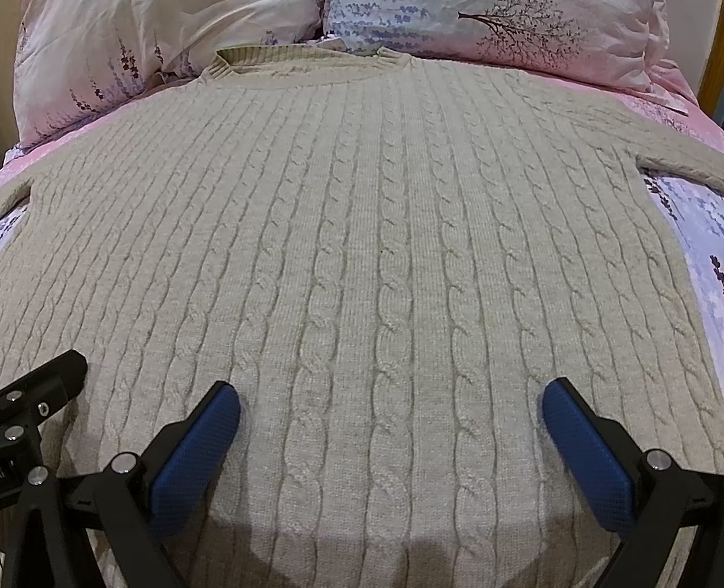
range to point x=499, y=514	8.6 centimetres
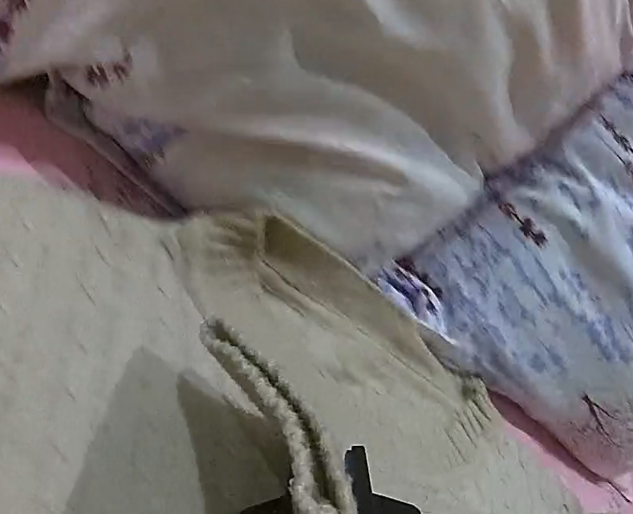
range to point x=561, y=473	35.4 centimetres
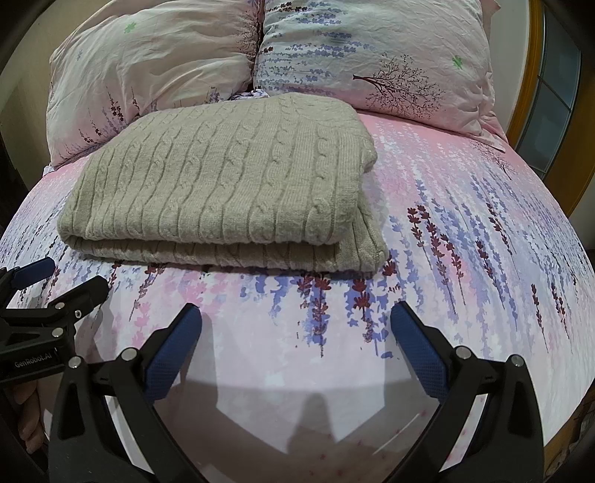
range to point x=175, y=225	11.3 centimetres
